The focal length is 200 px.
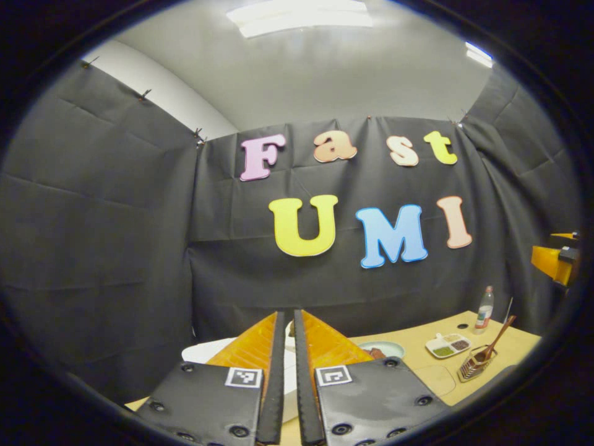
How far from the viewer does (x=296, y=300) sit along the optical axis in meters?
0.90

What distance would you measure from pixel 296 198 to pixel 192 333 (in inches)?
43.56

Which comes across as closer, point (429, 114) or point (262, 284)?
point (262, 284)

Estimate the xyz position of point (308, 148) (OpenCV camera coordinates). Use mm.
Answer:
(74, -502, 1105)

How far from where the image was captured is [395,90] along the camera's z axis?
6.185ft

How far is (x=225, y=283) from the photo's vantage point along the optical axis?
0.95 metres

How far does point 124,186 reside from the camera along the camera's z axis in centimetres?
65.1

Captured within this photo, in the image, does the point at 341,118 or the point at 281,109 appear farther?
the point at 281,109

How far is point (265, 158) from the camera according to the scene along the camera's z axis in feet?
3.70

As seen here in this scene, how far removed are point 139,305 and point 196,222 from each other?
0.65 metres

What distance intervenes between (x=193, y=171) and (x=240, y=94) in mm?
1915

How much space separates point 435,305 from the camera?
0.75m

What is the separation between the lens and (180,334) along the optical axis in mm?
806

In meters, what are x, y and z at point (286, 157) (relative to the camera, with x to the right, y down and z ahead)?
(-0.060, -0.440, 1.112)

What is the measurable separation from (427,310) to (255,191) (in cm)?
119.6

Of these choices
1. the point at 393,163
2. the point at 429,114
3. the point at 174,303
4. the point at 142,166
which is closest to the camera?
the point at 142,166

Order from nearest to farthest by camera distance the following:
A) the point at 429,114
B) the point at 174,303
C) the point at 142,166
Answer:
the point at 142,166 → the point at 174,303 → the point at 429,114

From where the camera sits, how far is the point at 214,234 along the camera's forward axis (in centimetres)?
103.0

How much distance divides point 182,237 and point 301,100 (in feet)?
8.63

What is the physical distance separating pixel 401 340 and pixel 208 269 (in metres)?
1.04

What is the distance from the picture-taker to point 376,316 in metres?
0.81

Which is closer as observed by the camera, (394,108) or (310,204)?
(310,204)

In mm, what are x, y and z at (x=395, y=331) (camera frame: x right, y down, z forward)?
(464, 563, 700)
